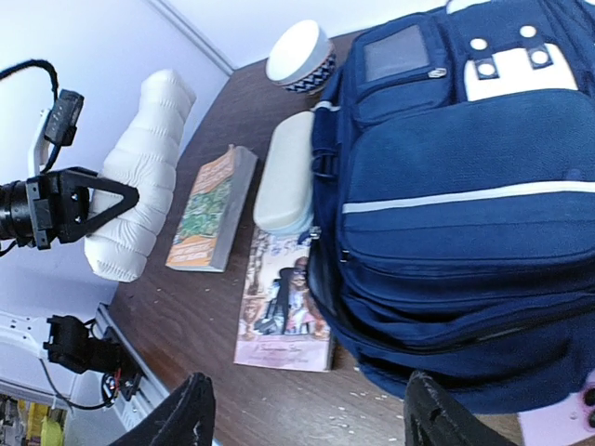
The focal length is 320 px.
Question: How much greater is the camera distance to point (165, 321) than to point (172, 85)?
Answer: ~0.191 meters

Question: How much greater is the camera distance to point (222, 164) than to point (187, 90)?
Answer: ~0.223 meters

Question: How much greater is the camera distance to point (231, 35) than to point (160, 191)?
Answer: ~0.434 meters

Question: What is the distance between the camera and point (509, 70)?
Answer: ~0.237 meters

